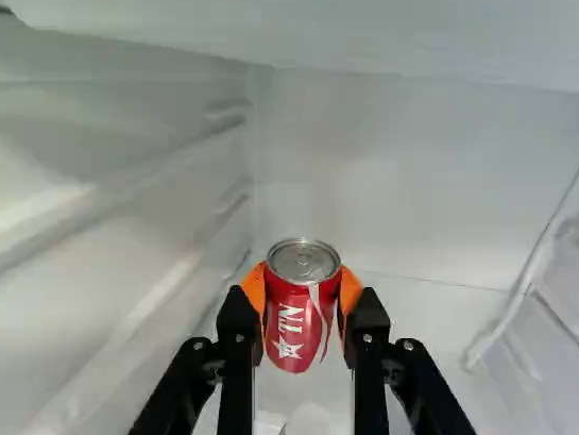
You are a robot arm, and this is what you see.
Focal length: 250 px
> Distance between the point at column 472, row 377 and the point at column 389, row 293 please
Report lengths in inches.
That's roughly 7.7 inches.
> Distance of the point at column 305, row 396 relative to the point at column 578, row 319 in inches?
Looks like 13.5 inches.
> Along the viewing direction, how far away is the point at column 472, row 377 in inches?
Around 13.9 inches.
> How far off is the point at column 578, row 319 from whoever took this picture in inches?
Somewhere near 9.2 inches.
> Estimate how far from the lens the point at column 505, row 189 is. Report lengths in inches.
10.6 inches, roughly.
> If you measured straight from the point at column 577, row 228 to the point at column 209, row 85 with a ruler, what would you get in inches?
Best guess: 15.9 inches.
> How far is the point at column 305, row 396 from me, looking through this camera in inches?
13.7 inches or so.
